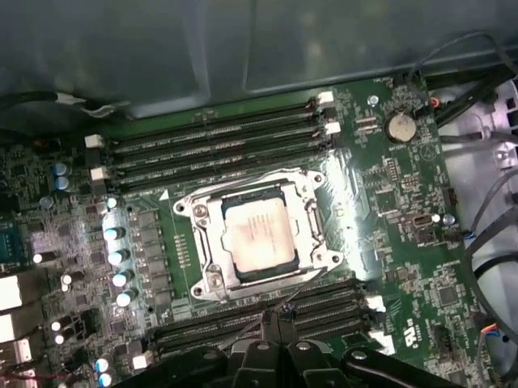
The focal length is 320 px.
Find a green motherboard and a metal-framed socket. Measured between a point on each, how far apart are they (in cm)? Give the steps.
Green motherboard: pixel (389, 209), depth ≈ 22.7 cm
Metal-framed socket: pixel (212, 256), depth ≈ 20.8 cm
Difference across the image ≈ 12.6 cm
Depth difference = 22.7 − 20.8 = 1.9 cm
Straight-line distance = √(difference across the image² + depth difference²) = √(12.6² + 1.9²) = 12.7 cm
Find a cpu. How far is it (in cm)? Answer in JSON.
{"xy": [257, 235], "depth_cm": 20.9}
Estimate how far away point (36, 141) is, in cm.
19.0
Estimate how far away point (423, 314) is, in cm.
22.5
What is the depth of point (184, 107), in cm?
21.6
